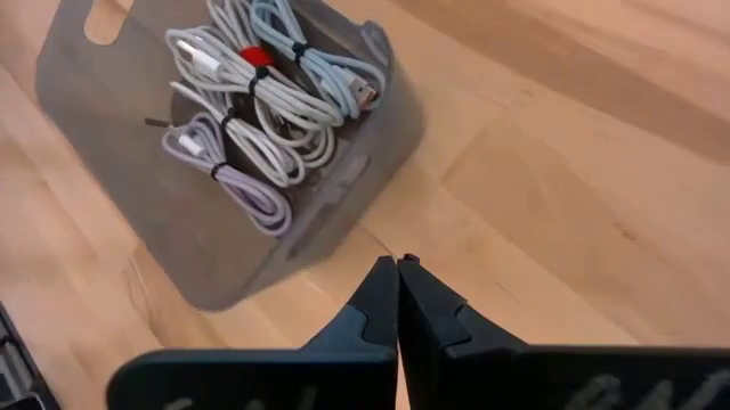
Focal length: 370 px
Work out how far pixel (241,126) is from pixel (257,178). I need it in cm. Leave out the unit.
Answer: 3.5
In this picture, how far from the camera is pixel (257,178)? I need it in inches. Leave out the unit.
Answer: 9.8
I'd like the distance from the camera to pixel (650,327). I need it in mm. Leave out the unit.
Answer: 167
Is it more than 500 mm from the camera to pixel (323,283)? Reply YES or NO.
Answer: NO.
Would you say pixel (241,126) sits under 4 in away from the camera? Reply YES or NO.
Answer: NO.
